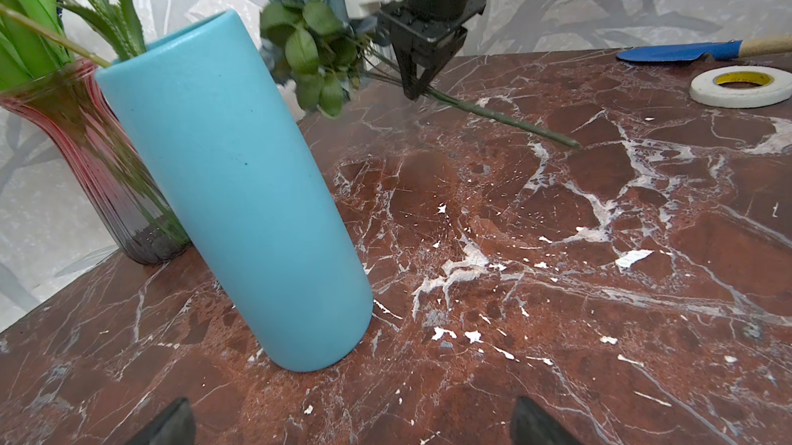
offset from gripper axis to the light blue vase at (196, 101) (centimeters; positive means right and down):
[-6.7, -6.7]
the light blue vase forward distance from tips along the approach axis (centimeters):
9.5
